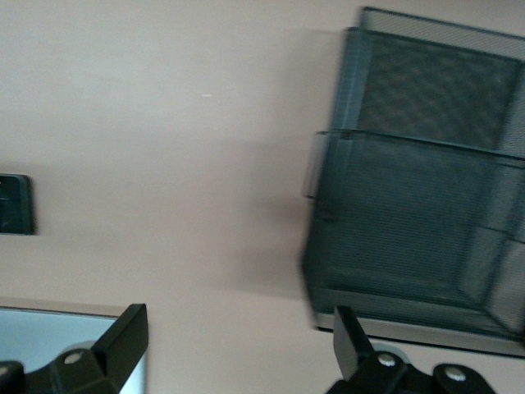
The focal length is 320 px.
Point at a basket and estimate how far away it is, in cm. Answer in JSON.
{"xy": [419, 213], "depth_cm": 43.4}
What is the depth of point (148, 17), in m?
0.404
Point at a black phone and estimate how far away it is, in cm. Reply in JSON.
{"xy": [14, 205], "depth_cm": 43.9}
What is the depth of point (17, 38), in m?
0.406
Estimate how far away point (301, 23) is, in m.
0.407
